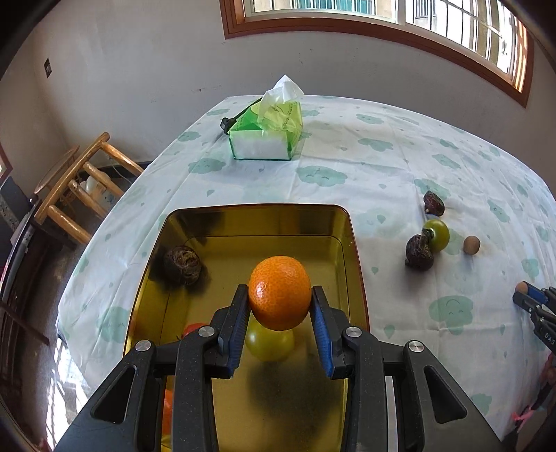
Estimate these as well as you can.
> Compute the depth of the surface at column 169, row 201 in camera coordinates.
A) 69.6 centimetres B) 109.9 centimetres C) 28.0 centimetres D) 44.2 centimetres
C
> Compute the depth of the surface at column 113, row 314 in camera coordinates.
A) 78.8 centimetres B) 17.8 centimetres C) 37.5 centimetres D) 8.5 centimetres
B
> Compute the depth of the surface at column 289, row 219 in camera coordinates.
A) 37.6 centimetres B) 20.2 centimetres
B
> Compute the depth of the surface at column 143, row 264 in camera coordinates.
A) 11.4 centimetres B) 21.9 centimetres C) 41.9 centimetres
B
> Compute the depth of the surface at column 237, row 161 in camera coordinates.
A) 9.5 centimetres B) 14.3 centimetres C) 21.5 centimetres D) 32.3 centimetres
D
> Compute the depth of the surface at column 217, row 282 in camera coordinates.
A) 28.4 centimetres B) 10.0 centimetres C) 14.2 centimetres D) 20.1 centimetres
D
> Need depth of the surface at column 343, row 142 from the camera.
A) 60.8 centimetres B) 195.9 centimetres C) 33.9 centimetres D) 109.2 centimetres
C
